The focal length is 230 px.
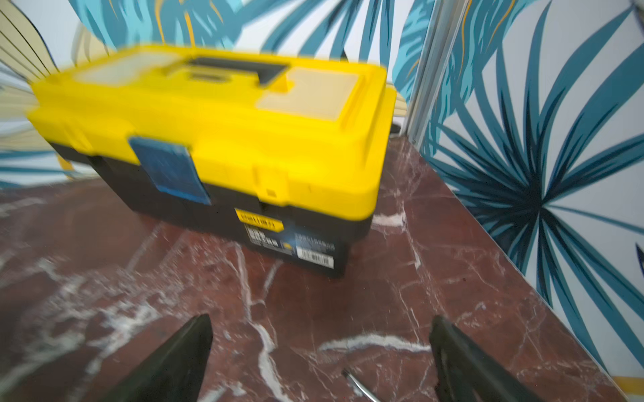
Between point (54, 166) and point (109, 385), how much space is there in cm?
41.7

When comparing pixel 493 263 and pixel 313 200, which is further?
pixel 493 263

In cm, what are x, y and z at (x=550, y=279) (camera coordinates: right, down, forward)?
(29.8, 9.8, 28.8)

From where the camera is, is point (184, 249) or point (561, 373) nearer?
point (561, 373)

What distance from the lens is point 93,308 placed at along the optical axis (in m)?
0.252

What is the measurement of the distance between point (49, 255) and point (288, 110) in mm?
379

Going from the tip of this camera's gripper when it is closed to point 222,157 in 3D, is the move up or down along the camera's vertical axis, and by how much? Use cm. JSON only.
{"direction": "up", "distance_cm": 7.9}

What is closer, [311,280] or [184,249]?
[311,280]

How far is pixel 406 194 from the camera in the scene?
0.363 metres

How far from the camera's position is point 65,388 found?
203mm

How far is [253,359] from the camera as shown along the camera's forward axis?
22.0 cm

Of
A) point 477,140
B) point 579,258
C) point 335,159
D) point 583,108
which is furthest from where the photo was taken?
point 477,140

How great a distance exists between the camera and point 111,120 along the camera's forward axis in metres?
0.202

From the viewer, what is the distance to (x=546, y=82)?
0.260 metres

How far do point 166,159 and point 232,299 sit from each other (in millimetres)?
157

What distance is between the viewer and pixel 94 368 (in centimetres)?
21.4

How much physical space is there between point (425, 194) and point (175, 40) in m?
0.443

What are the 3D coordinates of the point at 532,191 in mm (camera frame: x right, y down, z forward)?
(280, -7, 292)

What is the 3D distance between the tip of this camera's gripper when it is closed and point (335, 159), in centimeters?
9.6

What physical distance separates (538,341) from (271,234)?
28.7 cm

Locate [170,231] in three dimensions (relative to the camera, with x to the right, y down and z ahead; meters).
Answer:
(-0.207, 0.045, 0.322)

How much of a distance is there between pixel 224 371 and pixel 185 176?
6.84 inches

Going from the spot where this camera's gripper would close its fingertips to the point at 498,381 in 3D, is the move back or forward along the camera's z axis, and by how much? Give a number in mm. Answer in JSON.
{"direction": "back", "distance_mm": 34}

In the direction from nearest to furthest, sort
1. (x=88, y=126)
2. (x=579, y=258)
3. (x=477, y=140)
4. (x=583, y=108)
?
(x=88, y=126), (x=583, y=108), (x=579, y=258), (x=477, y=140)

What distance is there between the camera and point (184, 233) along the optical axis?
0.320 metres

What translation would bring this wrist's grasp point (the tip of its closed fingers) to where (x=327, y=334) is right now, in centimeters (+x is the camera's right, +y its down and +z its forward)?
(1.1, 8.1, 13.8)

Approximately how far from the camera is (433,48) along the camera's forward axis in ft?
1.311
